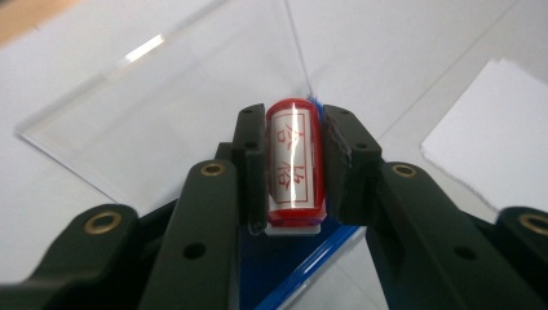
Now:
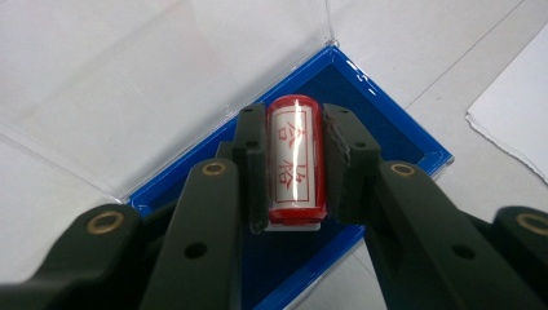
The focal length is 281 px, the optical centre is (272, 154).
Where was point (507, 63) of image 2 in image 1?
[449, 107]
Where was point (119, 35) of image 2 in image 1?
[143, 93]
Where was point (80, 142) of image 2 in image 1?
[111, 180]
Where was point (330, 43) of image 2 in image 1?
[310, 96]
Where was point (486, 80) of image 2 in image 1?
[434, 121]
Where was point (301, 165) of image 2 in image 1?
moved
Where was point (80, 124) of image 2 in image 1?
[111, 165]
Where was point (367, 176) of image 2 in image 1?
on the gripper
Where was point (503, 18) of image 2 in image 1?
[443, 73]
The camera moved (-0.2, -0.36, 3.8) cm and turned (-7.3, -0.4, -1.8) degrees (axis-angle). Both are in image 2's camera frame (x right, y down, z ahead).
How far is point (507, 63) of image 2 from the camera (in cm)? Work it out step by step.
Match in image 1: (449, 107)
Lens distortion: small
With the camera's turn undone = (449, 107) rotated by (7.3, 0.4, 1.8) degrees = (459, 75)
Shift in x = 459 - 507 = -48 px
Pixels from centre = 459 - 272 = 187 px
Depth = (focal length × move right - pixels from centre × move ahead) / shift = (281 × (-0.2) - 187 × 3.8) / (-48) = (-56.2 - 710.6) / (-48) = -766.8 / (-48) = 16.0 cm
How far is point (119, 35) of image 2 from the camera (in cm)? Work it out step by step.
Match in image 1: (143, 93)
Lens distortion: small
With the camera's turn undone = (143, 93) rotated by (7.3, 0.4, 1.8) degrees = (143, 50)
Shift in x = 143 - 119 = 24 px
Pixels from centre = 143 - 272 = -129 px
Depth = (focal length × move right - pixels from centre × move ahead) / shift = (281 × (-0.2) - (-129) × 3.8) / 24 = (-56.2 - (-490.2)) / 24 = 434 / 24 = 18.1 cm
